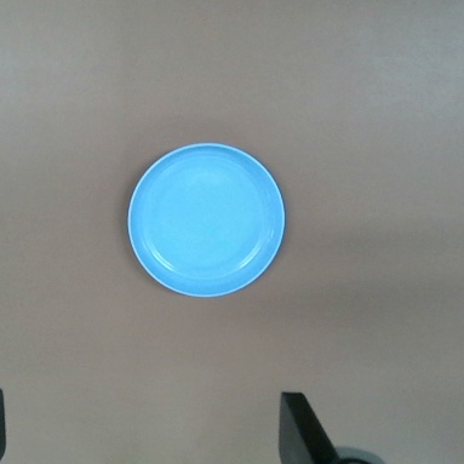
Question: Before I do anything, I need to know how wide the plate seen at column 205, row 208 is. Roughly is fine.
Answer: 197 mm

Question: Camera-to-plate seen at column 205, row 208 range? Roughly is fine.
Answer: 606 mm

